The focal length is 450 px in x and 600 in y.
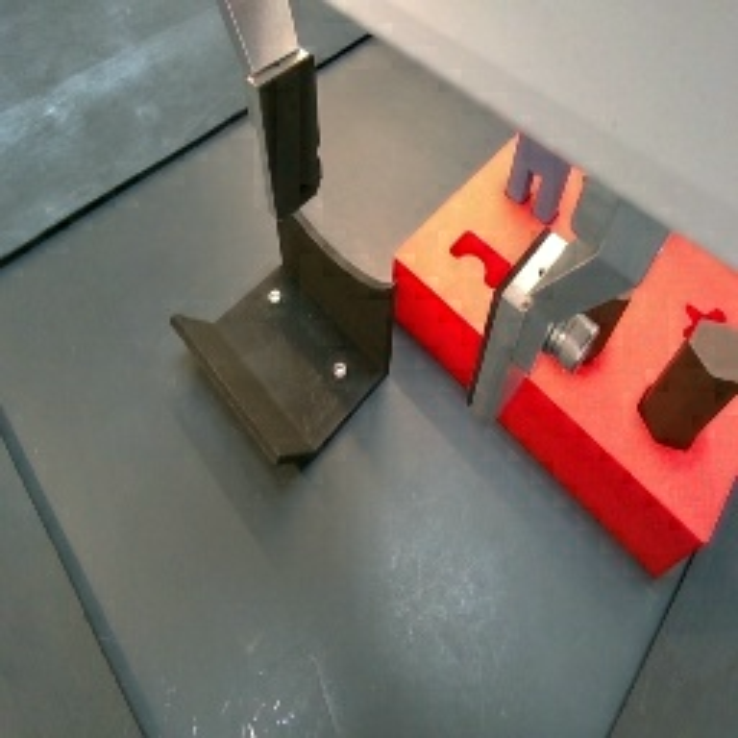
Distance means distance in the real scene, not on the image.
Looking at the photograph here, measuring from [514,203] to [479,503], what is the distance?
180mm

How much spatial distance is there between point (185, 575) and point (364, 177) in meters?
0.313

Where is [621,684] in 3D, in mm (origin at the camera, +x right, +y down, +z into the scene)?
(149, 135, 254)

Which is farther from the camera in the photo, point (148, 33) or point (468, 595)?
point (148, 33)

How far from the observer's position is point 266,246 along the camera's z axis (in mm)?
402

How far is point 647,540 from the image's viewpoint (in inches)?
10.57

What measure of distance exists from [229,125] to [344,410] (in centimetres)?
30.0

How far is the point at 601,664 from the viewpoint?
10.16 inches

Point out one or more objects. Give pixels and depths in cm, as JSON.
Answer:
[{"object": "fixture", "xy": [289, 361], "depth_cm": 33.9}, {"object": "board", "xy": [621, 451], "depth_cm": 26.2}]

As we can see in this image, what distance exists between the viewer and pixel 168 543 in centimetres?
28.5

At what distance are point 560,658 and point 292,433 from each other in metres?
0.193

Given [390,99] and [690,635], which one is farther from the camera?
[390,99]

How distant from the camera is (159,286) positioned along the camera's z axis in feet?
1.244

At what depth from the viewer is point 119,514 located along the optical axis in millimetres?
293

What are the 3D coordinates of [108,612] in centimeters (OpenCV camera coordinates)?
(-15.1, 10.9, 26.6)

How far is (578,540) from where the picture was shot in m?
0.290

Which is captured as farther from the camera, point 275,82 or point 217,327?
point 217,327

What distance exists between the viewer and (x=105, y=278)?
38.3 cm
